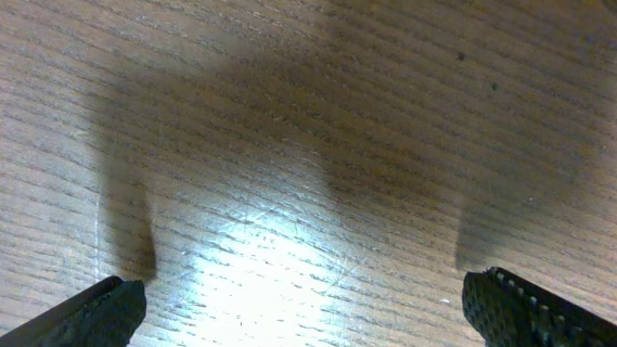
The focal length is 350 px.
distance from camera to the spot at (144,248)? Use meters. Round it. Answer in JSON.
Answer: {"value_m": 0.10}
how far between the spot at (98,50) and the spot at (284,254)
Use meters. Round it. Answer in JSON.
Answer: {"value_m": 0.07}
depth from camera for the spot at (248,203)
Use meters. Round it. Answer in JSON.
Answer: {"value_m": 0.10}
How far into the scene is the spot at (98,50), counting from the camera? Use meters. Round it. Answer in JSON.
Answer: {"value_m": 0.08}
